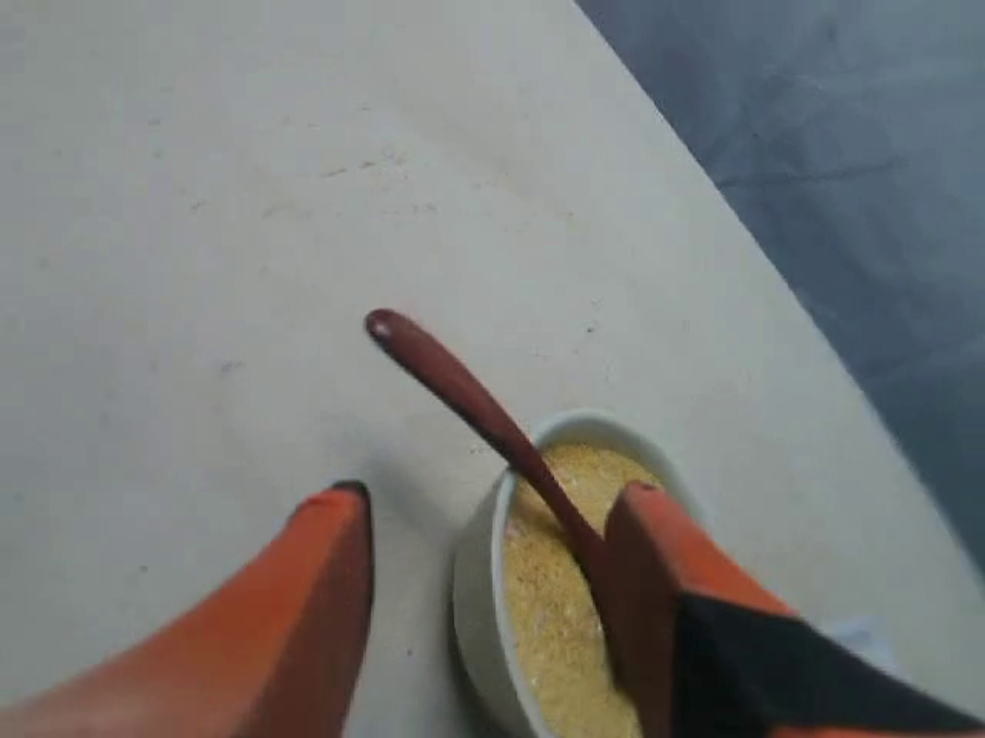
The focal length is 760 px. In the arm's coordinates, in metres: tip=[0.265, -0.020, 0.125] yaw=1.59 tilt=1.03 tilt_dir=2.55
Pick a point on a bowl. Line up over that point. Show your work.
Bowl: pixel (480, 618)
Where the gripper would land: (146, 598)
Error right in the image ≈ 0.086 m
Error up in the image ≈ -0.005 m
Image right, in the arm's axes = (cos(yaw), sin(yaw)) = (cos(1.59), sin(1.59)) = (-0.019, 1.000)
Image up, in the arm's axes = (-sin(yaw), cos(yaw)) = (-1.000, -0.019)
Move = error right × image right + error up × image up = 0.086 × (-0.019, 1.000) + (-0.005) × (-1.000, -0.019) = (0.003, 0.086) m
Target = tip + move = (0.265, -0.020) + (0.003, 0.086) = (0.268, 0.066) m
Length of the move = √(0.003² + 0.086²) = 0.086 m
Lined up before the move (within 0.02 m)? 0.086 ≥ 0.02, so no
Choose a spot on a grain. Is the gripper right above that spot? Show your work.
Grain: pixel (556, 623)
Where the gripper would land: (146, 598)
Error right in the image ≈ 0.117 m
Error up in the image ≈ -0.004 m
Image right, in the arm's axes = (cos(yaw), sin(yaw)) = (cos(1.59), sin(1.59)) = (-0.019, 1.000)
Image up, in the arm's axes = (-sin(yaw), cos(yaw)) = (-1.000, -0.019)
Move = error right × image right + error up × image up = 0.117 × (-0.019, 1.000) + (-0.004) × (-1.000, -0.019) = (0.002, 0.117) m
Target = tip + move = (0.265, -0.020) + (0.002, 0.117) = (0.267, 0.097) m
Length of the move = √(0.002² + 0.117²) = 0.117 m
Lined up (within 0.02 m)? 0.117 ≥ 0.02, so no
